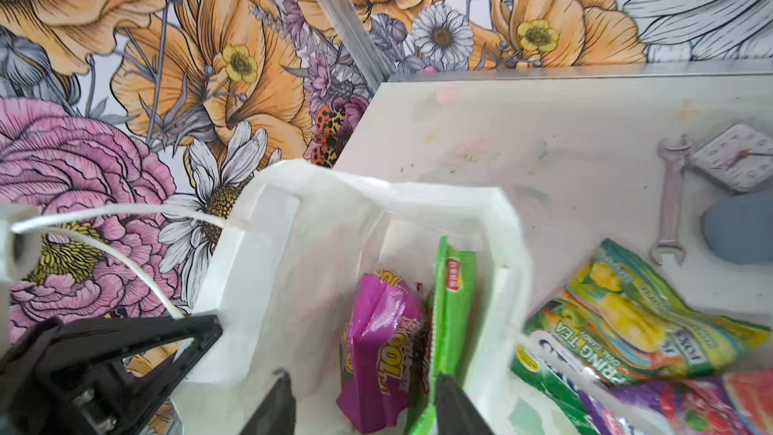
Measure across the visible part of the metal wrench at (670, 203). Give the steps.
Physical span ≈ 12.4 cm
Edge pixels: (667, 253), (674, 146)
Apparent span = √((674 − 667)² + (253 − 146)²) = 107 px
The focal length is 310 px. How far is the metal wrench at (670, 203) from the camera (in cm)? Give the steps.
Distance from the camera = focal length × physical span ÷ apparent span = 310 × 12.4 ÷ 107 = 35.9 cm
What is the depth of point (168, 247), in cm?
52.9
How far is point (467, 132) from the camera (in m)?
0.53
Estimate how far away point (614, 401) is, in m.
0.27
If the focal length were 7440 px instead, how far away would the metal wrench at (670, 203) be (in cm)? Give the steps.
Distance from the camera = focal length × physical span ÷ apparent span = 7440 × 12.4 ÷ 107 = 862.2 cm
